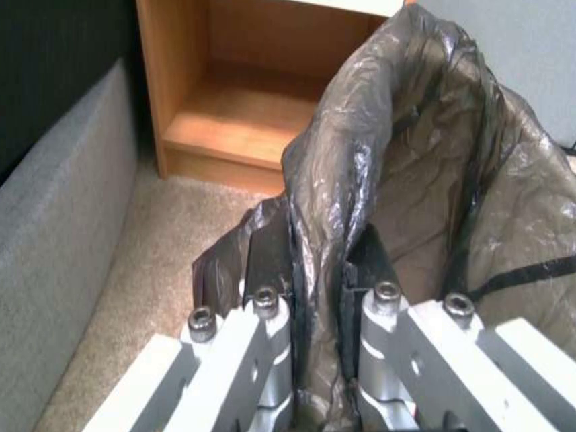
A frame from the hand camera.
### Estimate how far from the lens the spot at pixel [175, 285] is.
about 46.1 centimeters

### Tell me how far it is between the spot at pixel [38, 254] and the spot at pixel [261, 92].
about 46.3 centimeters

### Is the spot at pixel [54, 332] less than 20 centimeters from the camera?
no

